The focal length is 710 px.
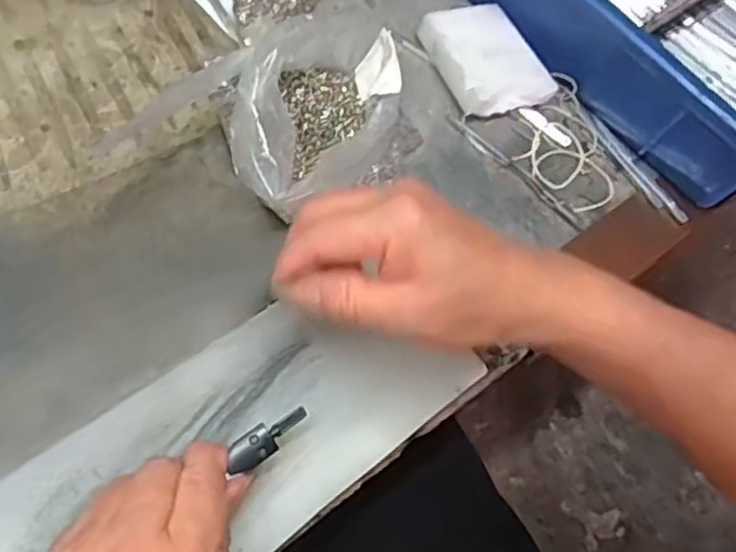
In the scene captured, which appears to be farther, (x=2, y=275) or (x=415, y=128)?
(x=415, y=128)

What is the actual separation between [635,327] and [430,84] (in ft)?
0.783

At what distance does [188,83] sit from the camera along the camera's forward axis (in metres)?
0.424

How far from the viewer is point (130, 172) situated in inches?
15.33

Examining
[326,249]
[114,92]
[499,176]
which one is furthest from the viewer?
[499,176]

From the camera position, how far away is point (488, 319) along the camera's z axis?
28.7cm

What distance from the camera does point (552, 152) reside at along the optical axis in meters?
0.470

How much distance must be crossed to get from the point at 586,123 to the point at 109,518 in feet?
1.243

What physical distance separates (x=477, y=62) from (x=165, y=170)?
21.3 centimetres

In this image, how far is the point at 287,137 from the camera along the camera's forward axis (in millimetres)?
379

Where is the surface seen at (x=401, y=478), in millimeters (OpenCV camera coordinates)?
(18, 121, 447)

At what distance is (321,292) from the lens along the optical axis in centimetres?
29.3

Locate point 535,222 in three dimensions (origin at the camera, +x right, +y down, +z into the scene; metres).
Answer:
(0.101, -0.034, 0.443)

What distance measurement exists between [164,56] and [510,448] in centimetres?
79.6

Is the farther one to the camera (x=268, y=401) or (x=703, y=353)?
(x=268, y=401)

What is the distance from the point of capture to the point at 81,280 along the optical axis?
0.357m

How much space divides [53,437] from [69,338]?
4.8 centimetres

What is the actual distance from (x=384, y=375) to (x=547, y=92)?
22.2 cm

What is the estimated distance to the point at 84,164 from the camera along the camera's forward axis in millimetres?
383

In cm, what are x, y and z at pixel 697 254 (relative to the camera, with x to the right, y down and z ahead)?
(56.0, -4.2, 128.0)

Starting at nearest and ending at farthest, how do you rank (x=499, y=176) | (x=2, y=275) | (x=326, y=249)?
1. (x=326, y=249)
2. (x=2, y=275)
3. (x=499, y=176)

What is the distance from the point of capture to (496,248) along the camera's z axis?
11.40 inches

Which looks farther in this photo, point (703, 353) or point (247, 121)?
point (247, 121)
